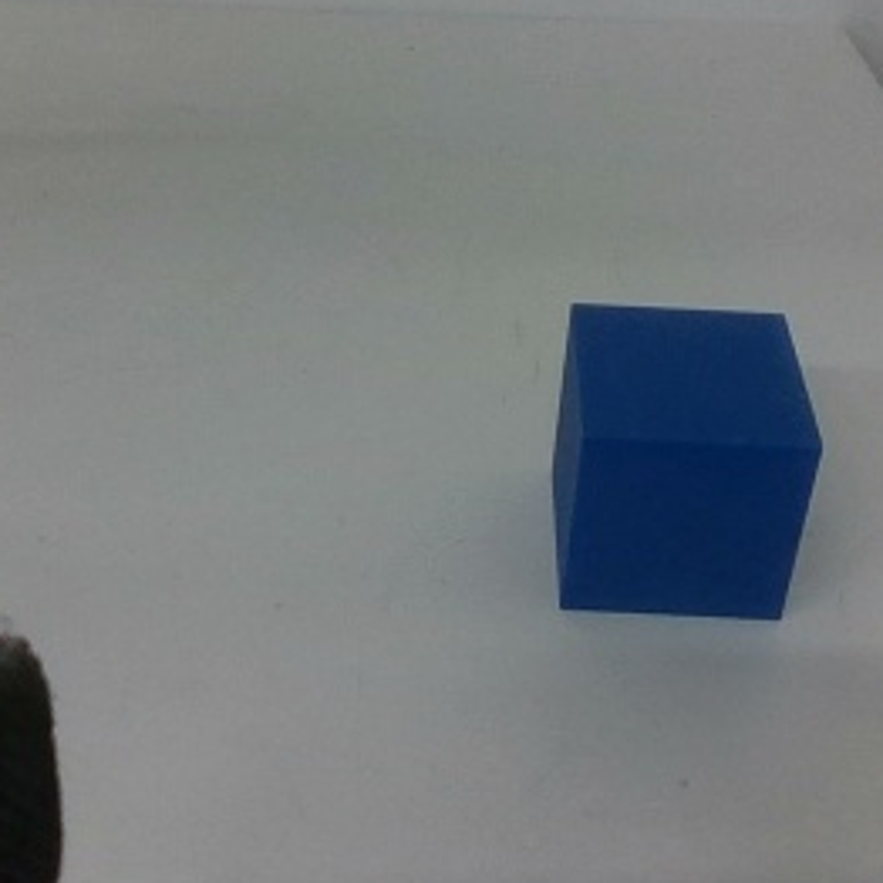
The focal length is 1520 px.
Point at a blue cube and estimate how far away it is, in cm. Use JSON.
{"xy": [685, 443], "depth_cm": 30.4}
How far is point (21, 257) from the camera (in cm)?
44.5
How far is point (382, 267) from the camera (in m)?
0.452
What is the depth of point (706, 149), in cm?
52.9
